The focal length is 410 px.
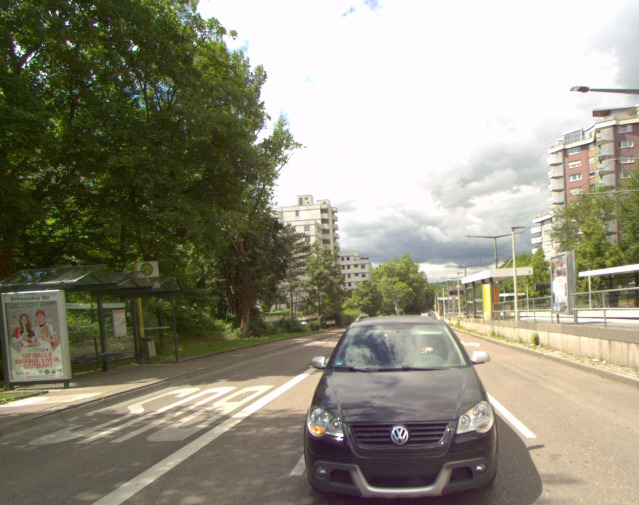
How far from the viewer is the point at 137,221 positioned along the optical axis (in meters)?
13.8

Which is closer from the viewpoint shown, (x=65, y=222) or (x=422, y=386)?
(x=422, y=386)

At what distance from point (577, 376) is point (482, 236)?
3759 cm

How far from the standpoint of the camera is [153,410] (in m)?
8.13

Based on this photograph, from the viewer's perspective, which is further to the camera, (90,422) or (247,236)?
(247,236)

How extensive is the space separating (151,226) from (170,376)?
492 centimetres

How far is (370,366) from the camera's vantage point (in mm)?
4941

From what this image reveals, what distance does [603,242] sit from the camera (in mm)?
46028

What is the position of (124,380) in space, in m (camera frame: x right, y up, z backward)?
(-5.06, -3.49, -11.66)

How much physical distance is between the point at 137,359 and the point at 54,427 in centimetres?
771

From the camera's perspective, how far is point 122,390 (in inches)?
389

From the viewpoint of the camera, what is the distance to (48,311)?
10089 millimetres

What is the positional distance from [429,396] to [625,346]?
7027mm

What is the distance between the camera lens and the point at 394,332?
15.1 feet

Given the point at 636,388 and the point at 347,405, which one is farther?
the point at 636,388

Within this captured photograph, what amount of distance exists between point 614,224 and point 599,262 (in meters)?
29.5

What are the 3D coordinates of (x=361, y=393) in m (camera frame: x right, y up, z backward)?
(0.39, -1.26, -3.55)

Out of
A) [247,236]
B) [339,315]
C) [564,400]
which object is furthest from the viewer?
[339,315]

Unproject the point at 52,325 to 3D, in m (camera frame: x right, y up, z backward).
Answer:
(-5.69, -1.69, -10.04)

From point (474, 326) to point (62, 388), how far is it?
76.8 feet

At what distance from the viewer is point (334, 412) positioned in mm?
3199

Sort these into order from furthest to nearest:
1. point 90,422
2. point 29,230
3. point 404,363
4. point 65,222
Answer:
point 65,222, point 29,230, point 90,422, point 404,363

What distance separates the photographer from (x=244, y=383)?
1063 cm
